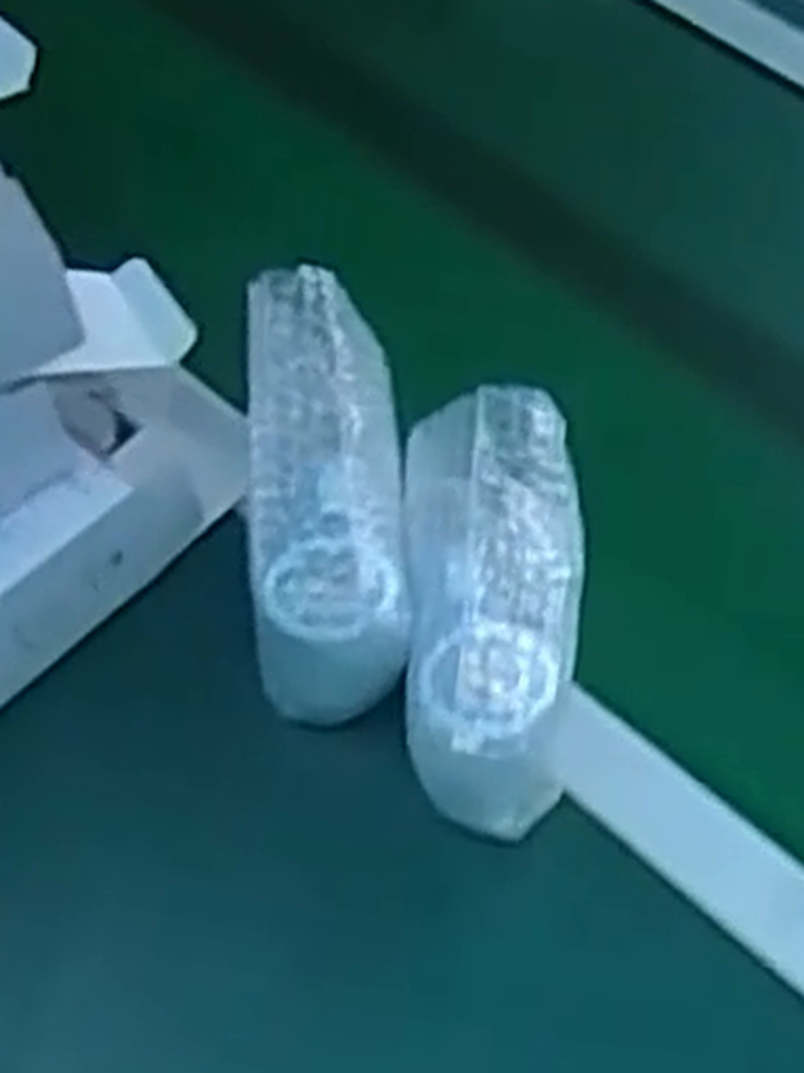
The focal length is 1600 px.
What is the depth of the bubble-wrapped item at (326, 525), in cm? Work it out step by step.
Endpoints: (308, 264), (337, 725)
Real size: about 21.1 cm
Size in the image = sqrt((337 - 308)^2 + (725 - 264)^2) = 462 px
Distance from the camera = focal length * real size / size in the image = 1600 * 21.1 / 462 = 73.1 cm
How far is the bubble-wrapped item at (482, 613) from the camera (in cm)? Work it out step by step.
Endpoints: (493, 385), (493, 840)
Real size: about 20.7 cm
Size in the image = 840 - 385 = 455 px
Distance from the camera = focal length * real size / size in the image = 1600 * 20.7 / 455 = 72.8 cm
